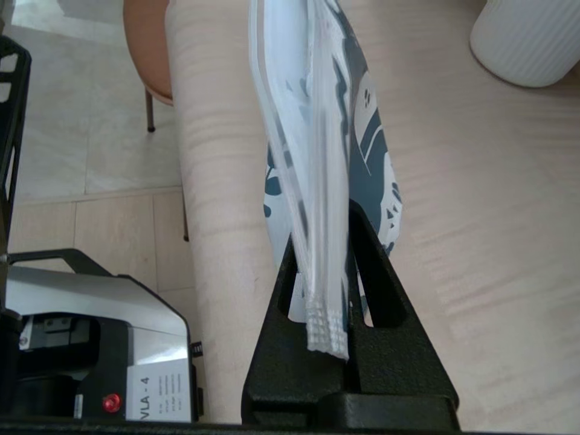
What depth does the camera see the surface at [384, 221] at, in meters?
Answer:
0.151m
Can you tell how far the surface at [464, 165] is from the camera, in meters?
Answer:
0.274m
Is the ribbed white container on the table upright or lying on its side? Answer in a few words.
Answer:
It's upright.
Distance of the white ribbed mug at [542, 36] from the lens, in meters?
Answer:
0.299m
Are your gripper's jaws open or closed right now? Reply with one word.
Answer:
Closed
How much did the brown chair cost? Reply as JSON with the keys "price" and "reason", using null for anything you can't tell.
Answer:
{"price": null, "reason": "The photo doesn't show what the chair cost."}
